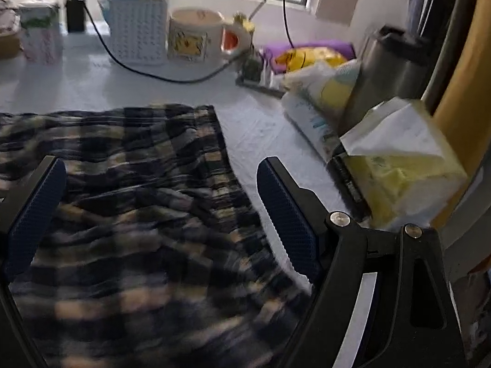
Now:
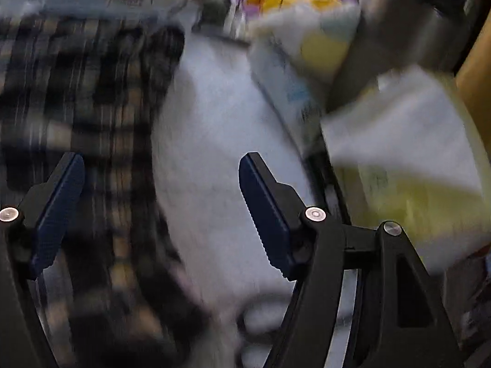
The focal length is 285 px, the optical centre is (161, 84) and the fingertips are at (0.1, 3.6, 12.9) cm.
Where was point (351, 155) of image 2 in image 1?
[359, 152]
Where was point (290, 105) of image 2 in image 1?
[315, 131]
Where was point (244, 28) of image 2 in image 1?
[281, 81]
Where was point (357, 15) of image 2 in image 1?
[358, 68]
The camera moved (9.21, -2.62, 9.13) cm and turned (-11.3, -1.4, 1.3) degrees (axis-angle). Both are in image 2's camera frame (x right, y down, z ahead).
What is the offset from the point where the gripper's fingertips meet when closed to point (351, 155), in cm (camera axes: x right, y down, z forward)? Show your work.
Match in image 1: (359, 152)
Lens distortion: too large to triangulate
Depth by eye ≈ 13.6 cm
Right of the camera ≈ 11.2 cm
Down from the camera ≈ 4.2 cm
Offset = (right, down, depth) - fingertips = (11.2, 4.2, 13.6) - (0.1, 3.6, 12.9) = (11.1, 0.6, 0.7) cm
Would the fingertips close on that exact spot? no
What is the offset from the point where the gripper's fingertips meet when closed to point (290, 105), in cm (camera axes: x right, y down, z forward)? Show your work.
Match in image 1: (315, 131)
Lens distortion: too large to triangulate
Depth by eye ≈ 23.1 cm
Right of the camera ≈ 11.3 cm
Down from the camera ≈ 1.8 cm
Offset = (right, down, depth) - fingertips = (11.3, 1.8, 23.1) - (0.1, 3.6, 12.9) = (11.2, -1.8, 10.2) cm
Would the fingertips close on that exact spot? no
